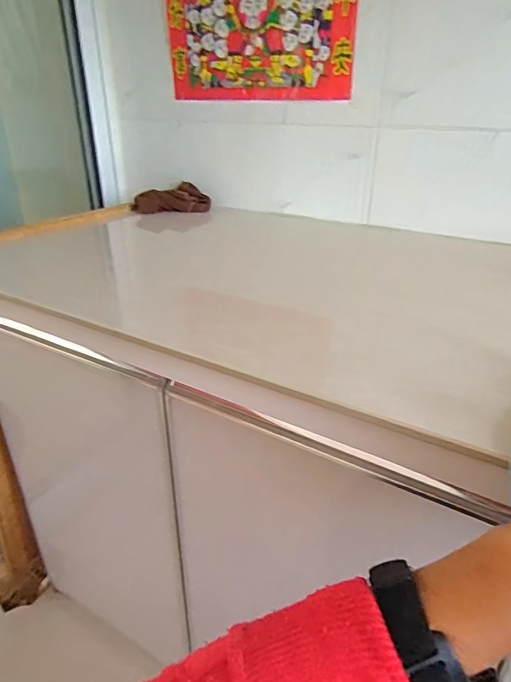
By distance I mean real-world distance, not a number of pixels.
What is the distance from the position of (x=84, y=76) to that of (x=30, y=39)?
0.270m

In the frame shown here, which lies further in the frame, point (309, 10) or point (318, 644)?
point (309, 10)

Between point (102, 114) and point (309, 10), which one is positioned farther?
point (102, 114)

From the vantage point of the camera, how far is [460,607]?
229 millimetres

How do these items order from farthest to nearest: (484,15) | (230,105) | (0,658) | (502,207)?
(0,658)
(230,105)
(502,207)
(484,15)

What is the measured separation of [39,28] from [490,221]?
1112 mm

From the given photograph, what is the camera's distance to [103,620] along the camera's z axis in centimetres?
109.7

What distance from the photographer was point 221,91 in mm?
911

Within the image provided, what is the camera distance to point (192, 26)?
89.5 centimetres

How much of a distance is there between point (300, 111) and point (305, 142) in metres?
0.053

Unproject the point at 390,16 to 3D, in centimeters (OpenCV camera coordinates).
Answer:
(20.6, -49.4, 71.6)

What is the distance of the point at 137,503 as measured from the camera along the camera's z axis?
3.922 feet

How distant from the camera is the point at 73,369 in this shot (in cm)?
117.8

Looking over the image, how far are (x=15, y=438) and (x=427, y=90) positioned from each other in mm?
1099

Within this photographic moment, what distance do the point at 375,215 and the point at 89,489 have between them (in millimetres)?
939

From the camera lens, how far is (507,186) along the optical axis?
73.1cm

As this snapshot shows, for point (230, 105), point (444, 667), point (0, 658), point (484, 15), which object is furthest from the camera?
point (0, 658)

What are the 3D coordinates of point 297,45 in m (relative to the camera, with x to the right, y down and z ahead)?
(0.072, -0.504, 0.802)

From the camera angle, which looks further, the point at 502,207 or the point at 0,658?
the point at 0,658

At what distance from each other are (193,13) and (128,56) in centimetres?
20.5

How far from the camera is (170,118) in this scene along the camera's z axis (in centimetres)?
100.9

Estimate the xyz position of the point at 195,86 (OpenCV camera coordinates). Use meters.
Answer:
(-0.120, -0.510, 0.940)

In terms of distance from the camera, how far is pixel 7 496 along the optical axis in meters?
0.983
